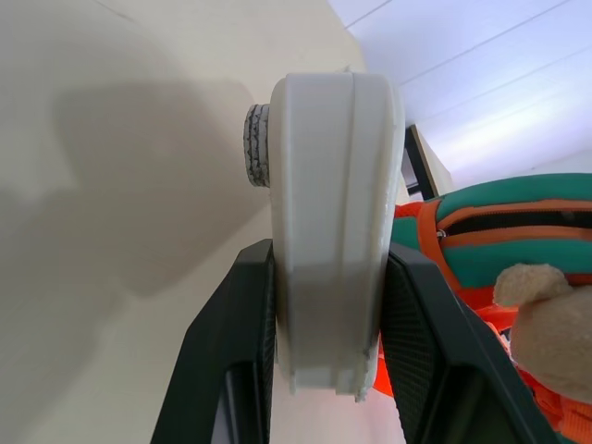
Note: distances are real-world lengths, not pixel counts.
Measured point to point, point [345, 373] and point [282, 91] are 6.9cm apart.
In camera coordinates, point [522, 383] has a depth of 6.0cm.
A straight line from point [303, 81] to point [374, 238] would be 3.5cm long.
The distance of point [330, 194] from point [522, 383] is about 4.7cm.
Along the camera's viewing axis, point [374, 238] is 7.5cm out.
